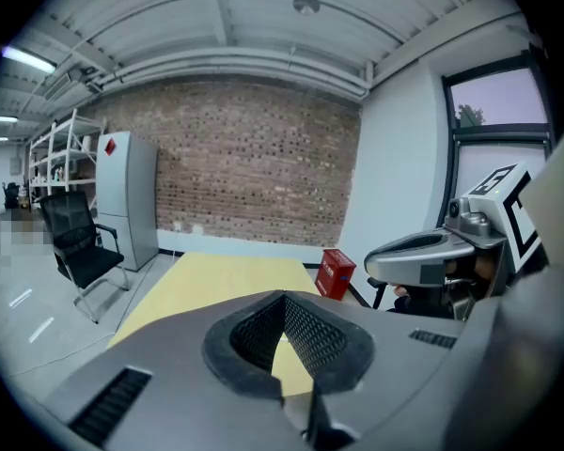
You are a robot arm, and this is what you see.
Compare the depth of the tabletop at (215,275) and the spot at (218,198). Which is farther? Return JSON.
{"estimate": "spot at (218,198)"}
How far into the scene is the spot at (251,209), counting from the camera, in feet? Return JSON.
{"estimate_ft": 6}
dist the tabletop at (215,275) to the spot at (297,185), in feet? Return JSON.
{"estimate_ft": 5}
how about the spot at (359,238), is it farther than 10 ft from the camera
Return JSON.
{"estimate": false}
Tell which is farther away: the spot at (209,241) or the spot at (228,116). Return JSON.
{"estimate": "spot at (209,241)"}
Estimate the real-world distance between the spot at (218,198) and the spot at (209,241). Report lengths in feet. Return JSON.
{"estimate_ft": 2}
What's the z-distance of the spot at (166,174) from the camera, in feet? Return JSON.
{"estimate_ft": 5}
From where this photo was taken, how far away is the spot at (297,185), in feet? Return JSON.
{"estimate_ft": 6}
